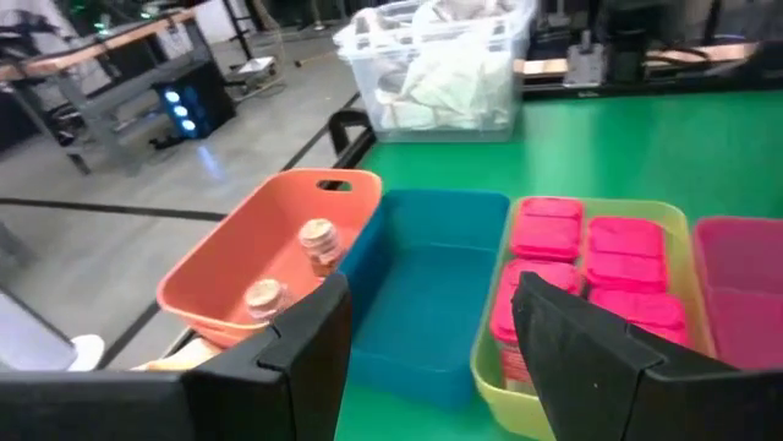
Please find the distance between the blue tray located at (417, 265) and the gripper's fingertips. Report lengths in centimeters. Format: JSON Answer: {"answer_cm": 30.7}
